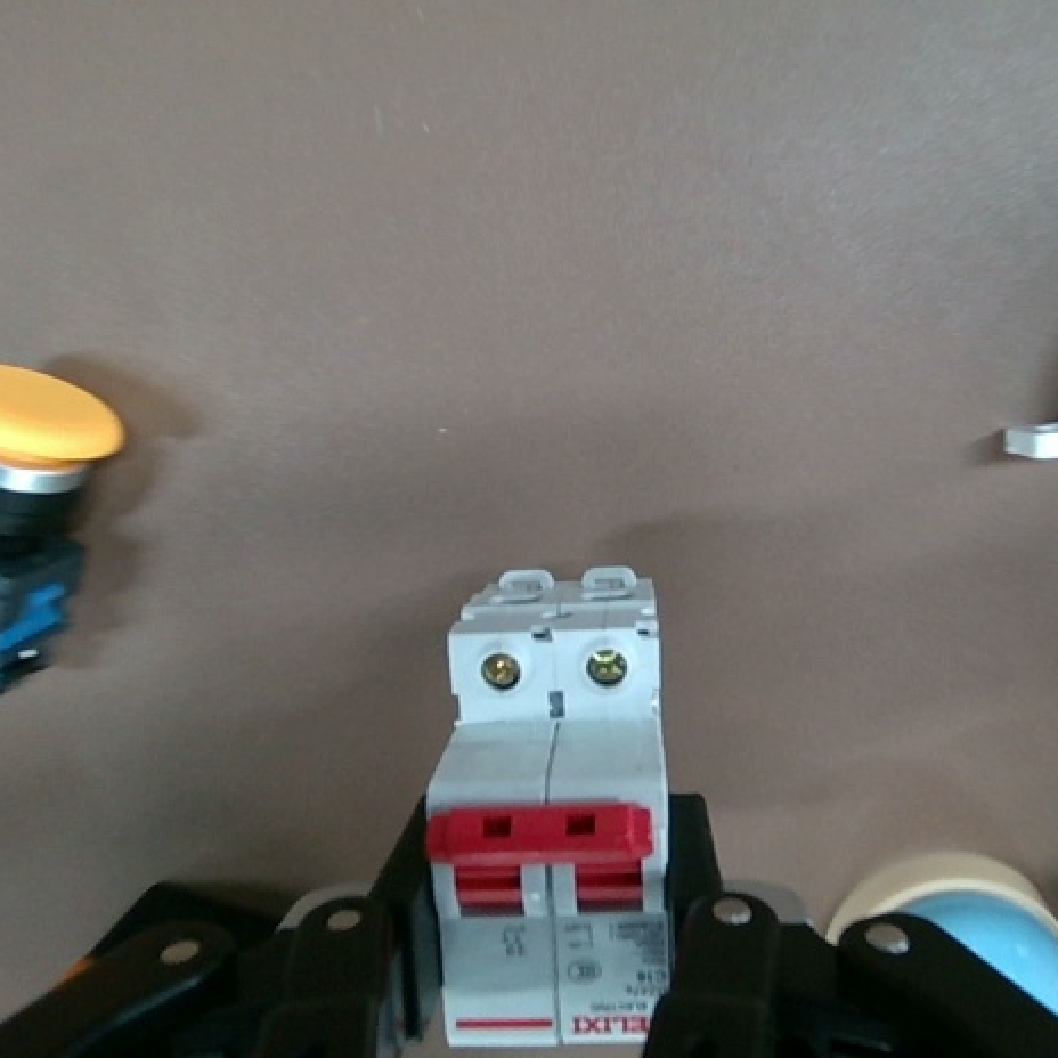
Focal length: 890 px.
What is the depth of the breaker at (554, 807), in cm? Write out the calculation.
Physical span: about 3.6 cm
Endpoints: (427, 812), (666, 803)
Apparent span = sqrt((666 - 427)^2 + (812 - 803)^2) = 239 px
Depth = focal length * physical span / apparent span = 890 * 3.6 / 239 = 13.4 cm
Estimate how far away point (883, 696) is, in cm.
22.5
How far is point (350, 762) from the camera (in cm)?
23.6
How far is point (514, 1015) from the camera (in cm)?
13.6
